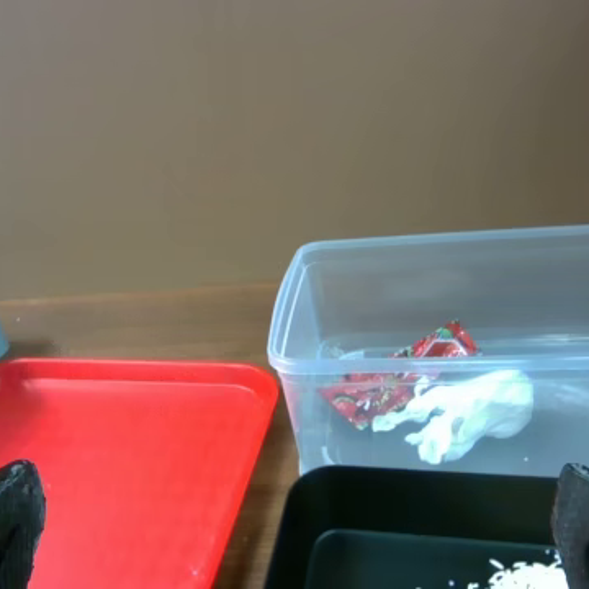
Operator: How much do the fingers need to go left or right to get in line with the red wrapper @ (365, 395)?
a. left: 3.5 centimeters
b. right: 3.5 centimeters
Robot: b
Operator: how far ahead of the gripper tips is the red wrapper @ (365, 395) along its axis
a. 11.0 centimeters
b. 24.4 centimeters
c. 36.4 centimeters
d. 16.4 centimeters
Robot: d
